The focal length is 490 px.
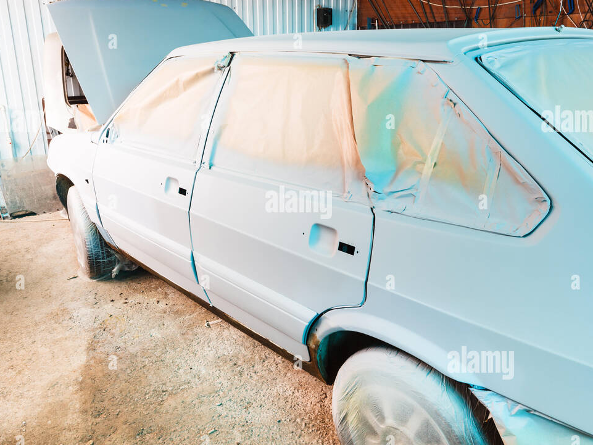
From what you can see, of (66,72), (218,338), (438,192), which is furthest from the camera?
(66,72)

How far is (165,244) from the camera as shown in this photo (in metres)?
2.71

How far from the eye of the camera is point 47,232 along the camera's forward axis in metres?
5.24

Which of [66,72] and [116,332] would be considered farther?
[66,72]

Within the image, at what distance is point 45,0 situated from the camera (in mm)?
5591

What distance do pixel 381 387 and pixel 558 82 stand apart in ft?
3.88

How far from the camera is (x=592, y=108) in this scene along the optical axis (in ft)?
5.13

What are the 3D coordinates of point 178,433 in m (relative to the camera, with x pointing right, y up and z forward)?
(-0.57, -1.01, 2.33)

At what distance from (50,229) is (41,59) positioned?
78.5 inches

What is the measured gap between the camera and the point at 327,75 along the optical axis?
1923mm

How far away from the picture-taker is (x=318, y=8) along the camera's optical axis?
739cm

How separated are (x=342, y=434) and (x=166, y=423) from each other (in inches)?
38.4

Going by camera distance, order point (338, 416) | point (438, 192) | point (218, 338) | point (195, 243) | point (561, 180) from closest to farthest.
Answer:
point (561, 180) < point (438, 192) < point (338, 416) < point (195, 243) < point (218, 338)

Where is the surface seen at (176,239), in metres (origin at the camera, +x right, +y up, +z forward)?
(-0.64, -0.09, 2.60)

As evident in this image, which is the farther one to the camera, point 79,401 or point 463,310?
point 79,401

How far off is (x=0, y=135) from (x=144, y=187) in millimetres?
3992

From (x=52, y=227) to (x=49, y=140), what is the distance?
121cm

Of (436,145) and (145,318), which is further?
(145,318)

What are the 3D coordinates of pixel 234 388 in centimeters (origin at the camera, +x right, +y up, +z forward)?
(-33, -90, 265)

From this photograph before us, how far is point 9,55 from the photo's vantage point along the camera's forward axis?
556 cm

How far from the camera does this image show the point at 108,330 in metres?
3.24

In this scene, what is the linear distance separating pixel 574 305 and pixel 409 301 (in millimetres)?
477

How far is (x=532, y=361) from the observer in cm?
128
